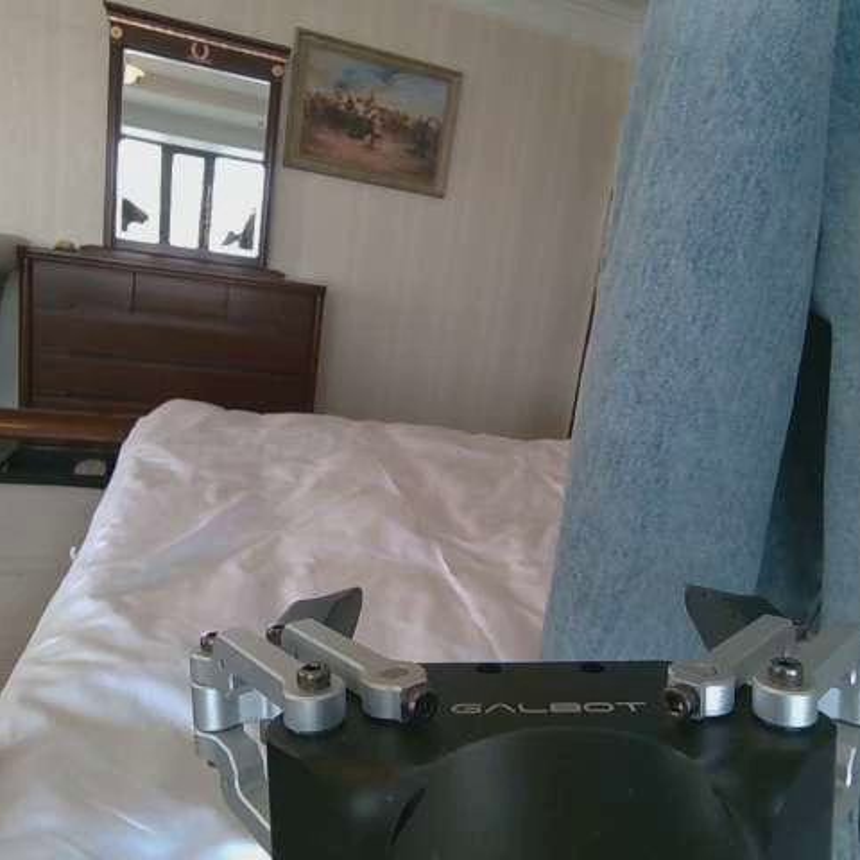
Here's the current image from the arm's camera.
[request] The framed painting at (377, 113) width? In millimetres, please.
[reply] approximately 795 mm
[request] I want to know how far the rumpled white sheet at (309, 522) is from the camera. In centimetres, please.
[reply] approximately 105.9 cm
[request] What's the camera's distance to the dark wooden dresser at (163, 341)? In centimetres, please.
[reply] approximately 293.0 cm
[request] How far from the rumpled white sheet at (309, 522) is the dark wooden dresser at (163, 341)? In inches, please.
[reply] approximately 87.8 in
